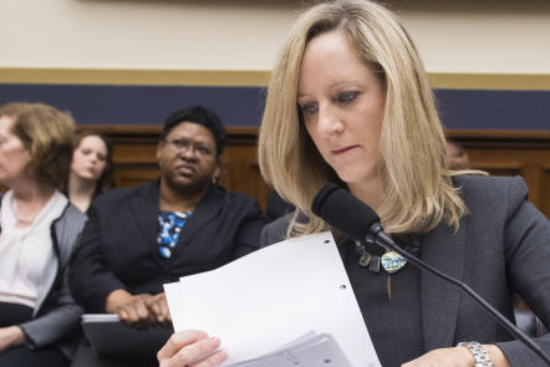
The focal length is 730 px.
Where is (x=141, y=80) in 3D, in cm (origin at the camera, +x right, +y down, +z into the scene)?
(-67, -52, 391)

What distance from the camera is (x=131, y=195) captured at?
2.67 m

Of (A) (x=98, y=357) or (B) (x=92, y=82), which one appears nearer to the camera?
(A) (x=98, y=357)

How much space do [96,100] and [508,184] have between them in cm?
303

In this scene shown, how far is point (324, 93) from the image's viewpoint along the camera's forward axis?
1212mm

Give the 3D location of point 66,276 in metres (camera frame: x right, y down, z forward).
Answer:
(-0.72, 0.33, 2.61)

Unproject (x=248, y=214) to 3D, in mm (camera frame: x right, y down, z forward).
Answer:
(-90, 114, 2623)

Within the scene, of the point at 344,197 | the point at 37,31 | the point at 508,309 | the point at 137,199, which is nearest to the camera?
the point at 344,197

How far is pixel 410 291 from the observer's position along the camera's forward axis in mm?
1164

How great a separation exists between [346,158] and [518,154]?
255 cm

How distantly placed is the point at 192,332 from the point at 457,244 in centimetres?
46

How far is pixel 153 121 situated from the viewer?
12.7ft

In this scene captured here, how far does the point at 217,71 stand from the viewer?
3.86m

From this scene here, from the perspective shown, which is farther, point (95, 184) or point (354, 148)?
point (95, 184)

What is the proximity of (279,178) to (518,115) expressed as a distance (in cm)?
261

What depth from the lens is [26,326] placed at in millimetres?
2403

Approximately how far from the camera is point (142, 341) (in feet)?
6.88

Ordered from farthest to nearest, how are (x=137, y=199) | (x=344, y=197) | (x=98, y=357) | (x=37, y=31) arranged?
(x=37, y=31) → (x=137, y=199) → (x=98, y=357) → (x=344, y=197)

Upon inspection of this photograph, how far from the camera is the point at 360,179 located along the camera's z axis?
4.07ft

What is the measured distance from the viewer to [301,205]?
1305 millimetres

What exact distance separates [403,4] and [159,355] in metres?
3.09

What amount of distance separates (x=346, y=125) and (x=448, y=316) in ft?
1.16
